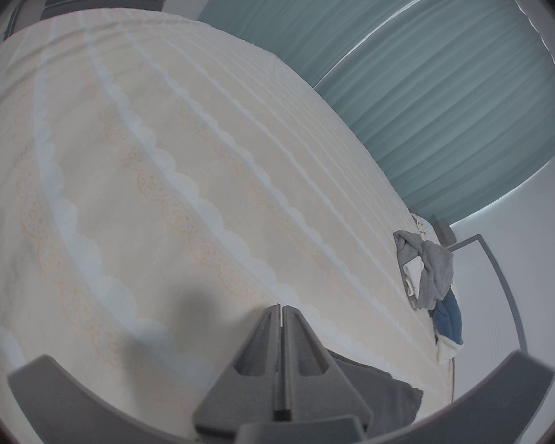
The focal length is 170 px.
the point at <259, 294> to the point at <331, 172> dist (centimeters) = 26
greater camera distance (the point at <259, 294>, the point at <331, 172>) = point at <331, 172>
depth to the point at <256, 127> (centimeters) = 21
closer to viewer the point at <275, 227> vs the point at <331, 116> = point at <275, 227>
the point at <369, 118> camera distance (centimeters) = 110
range the point at <256, 127> to the point at <275, 227> (centimeters) = 15
Distance (the point at <369, 118>, the point at <331, 116>) (centimeters) = 65
distance from camera to the point at <351, 181> (centimeters) = 37
